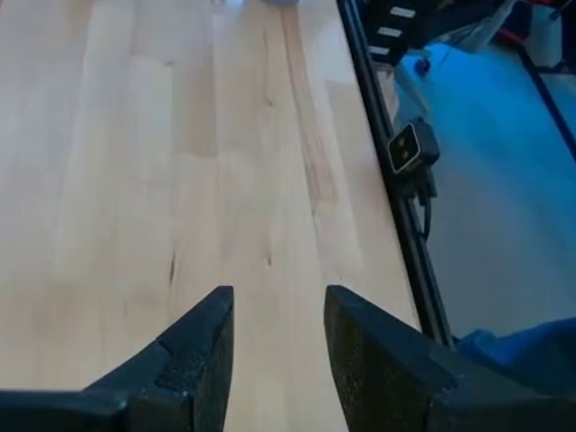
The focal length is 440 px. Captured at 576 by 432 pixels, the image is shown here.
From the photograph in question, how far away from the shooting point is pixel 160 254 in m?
0.369

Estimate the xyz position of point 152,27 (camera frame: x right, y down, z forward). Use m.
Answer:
(-0.161, -0.224, 0.504)

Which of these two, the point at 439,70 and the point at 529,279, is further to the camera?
the point at 439,70

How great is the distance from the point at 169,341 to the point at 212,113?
42.5cm

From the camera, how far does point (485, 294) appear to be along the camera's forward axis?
1549mm

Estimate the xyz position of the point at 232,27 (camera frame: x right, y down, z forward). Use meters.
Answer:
(-0.071, -0.239, 0.551)

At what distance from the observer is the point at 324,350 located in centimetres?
38.0

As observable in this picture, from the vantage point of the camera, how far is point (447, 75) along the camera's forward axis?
7.051ft

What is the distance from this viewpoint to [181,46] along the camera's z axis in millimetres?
505

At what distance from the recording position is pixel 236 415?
32.8 centimetres

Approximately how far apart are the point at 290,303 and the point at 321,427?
0.338 ft

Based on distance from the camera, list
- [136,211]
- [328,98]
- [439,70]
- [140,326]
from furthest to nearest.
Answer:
1. [439,70]
2. [328,98]
3. [136,211]
4. [140,326]

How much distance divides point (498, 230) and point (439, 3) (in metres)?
1.135

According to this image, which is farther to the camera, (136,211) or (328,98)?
(328,98)

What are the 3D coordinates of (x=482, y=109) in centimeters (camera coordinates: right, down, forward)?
(88.3, -48.9, 211.1)

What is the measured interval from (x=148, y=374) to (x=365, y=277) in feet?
1.272

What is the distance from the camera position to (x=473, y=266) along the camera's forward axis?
1595 millimetres

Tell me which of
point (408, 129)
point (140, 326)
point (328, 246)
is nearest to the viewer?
point (140, 326)

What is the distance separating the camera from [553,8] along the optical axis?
2705 mm

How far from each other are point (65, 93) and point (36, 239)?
0.165 m

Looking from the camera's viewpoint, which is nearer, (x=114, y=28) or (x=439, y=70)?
(x=114, y=28)

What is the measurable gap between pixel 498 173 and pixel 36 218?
190.5 centimetres

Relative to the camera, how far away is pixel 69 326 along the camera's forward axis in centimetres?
31.5
